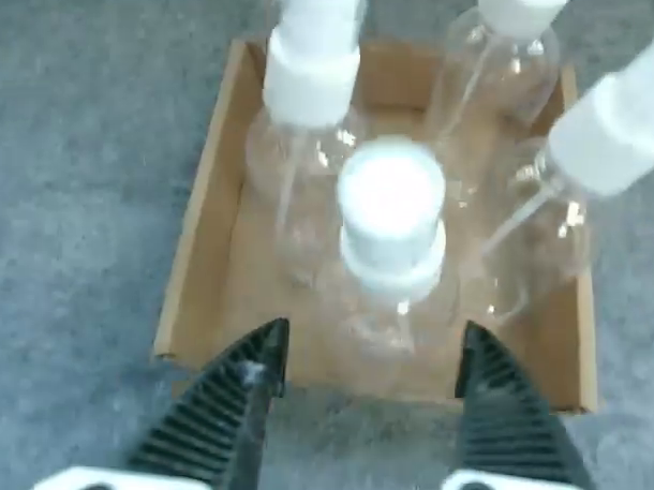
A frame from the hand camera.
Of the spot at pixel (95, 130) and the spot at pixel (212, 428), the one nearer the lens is the spot at pixel (212, 428).
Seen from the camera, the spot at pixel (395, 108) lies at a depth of 25.2 cm.
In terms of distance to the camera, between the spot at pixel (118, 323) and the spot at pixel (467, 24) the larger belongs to the spot at pixel (118, 323).
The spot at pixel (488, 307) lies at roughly 21.1 cm from the camera.
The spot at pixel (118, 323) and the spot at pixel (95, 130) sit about 10.8 cm from each other.
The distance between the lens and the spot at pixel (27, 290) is 22.8 cm.
